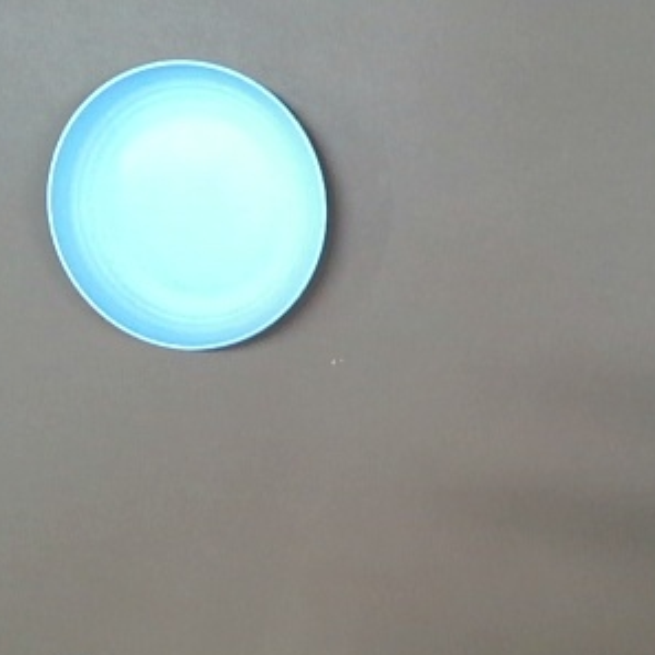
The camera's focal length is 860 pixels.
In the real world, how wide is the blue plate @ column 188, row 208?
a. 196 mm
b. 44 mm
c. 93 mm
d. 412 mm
a. 196 mm
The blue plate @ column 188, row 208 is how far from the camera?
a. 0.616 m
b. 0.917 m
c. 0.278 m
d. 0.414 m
a. 0.616 m
